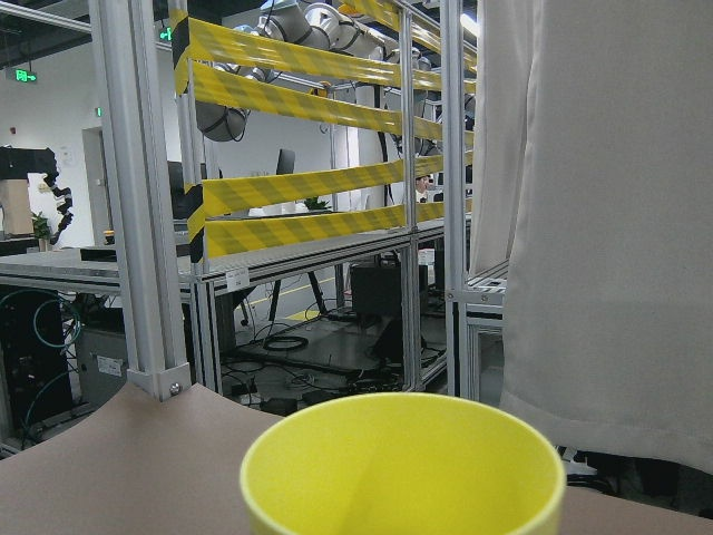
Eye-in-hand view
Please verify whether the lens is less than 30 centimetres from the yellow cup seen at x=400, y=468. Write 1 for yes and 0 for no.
1
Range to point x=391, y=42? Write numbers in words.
Two hundred fourteen centimetres
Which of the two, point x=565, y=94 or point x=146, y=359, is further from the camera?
Point x=565, y=94
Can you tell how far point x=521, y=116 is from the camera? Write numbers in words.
One hundred seven centimetres
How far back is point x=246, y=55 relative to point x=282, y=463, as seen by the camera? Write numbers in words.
One hundred twenty-two centimetres
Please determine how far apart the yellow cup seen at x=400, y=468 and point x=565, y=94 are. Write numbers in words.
Seventy-six centimetres
